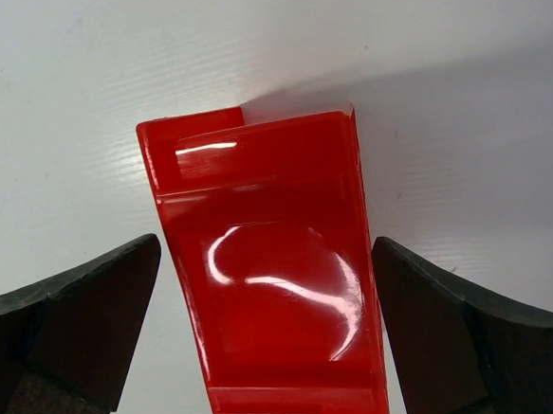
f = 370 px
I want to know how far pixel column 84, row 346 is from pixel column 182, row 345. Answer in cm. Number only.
24
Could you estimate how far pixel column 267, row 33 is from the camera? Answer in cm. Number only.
23
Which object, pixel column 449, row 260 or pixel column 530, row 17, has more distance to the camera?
pixel column 449, row 260
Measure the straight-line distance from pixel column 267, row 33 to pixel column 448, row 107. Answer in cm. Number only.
12
